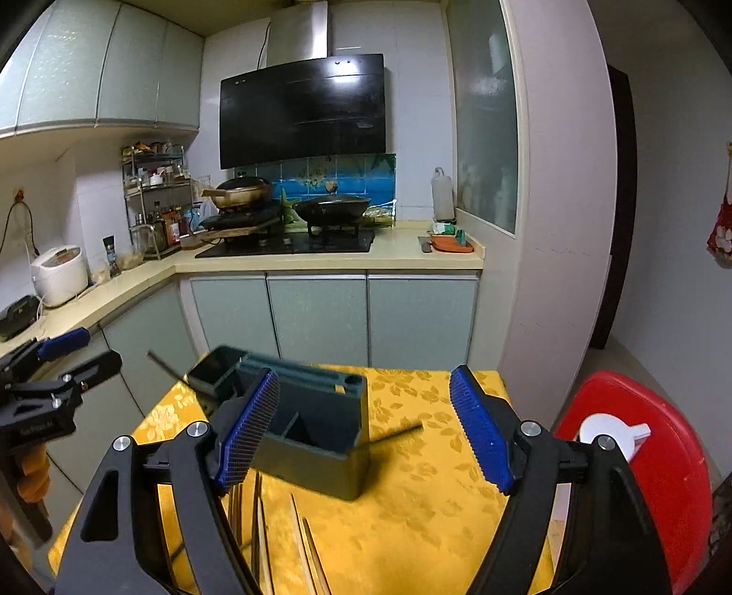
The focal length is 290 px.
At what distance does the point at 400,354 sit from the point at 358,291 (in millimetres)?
297

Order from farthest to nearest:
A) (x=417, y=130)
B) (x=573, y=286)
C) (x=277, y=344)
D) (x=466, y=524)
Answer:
(x=417, y=130)
(x=277, y=344)
(x=573, y=286)
(x=466, y=524)

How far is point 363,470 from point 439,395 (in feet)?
0.713

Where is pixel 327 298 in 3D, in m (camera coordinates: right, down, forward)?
(-0.136, 0.004, 1.000)

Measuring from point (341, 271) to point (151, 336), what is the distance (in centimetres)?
78.4

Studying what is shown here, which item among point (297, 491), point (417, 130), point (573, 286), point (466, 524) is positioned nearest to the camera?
point (466, 524)

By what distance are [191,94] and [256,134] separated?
59.1cm

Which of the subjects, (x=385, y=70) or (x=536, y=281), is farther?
(x=385, y=70)

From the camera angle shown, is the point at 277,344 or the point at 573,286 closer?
the point at 573,286

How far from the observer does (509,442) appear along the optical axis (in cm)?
6.8

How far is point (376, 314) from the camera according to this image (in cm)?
100.9

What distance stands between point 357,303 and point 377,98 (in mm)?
928

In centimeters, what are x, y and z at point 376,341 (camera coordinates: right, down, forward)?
(3.9, 16.1, 105.5)

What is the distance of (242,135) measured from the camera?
1.164m

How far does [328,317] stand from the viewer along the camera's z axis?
40.48 inches

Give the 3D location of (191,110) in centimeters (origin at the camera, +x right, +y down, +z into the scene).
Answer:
(-98.8, -106.3, 114.5)

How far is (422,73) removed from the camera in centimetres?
110.1

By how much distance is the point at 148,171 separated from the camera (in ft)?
3.279

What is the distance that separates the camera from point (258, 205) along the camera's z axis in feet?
3.819

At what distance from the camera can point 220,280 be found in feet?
3.301

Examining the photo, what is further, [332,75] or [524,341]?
[332,75]

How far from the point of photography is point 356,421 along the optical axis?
281 millimetres

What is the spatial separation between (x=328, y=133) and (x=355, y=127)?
125 millimetres
